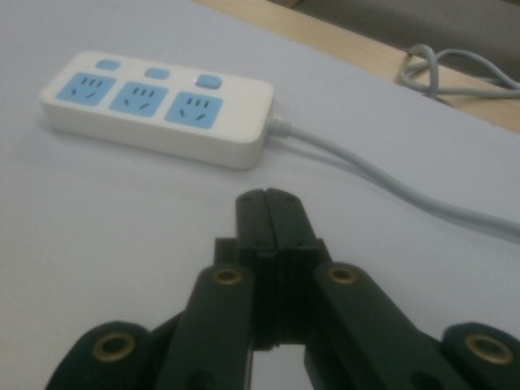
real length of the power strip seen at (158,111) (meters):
0.167
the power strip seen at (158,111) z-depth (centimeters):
24.9
